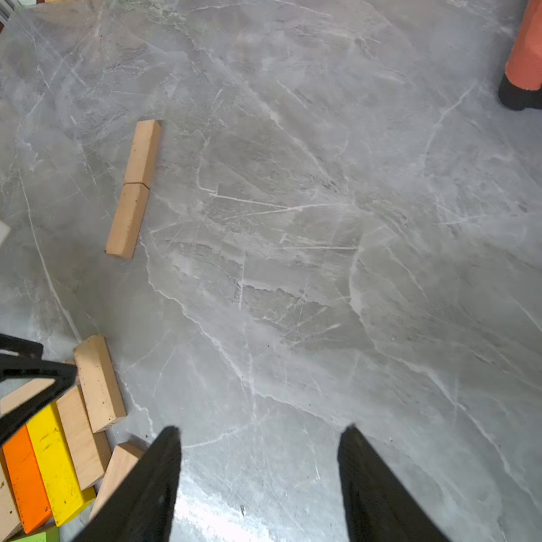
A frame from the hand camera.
| sideways and up-down fingertip shift to the orange plank located at (31, 497) | Left: 192 millimetres / down: 188 millimetres. |
| the orange plank located at (31, 497) forward separation from fingertips along the gripper's pointing direction | 85 millimetres. |
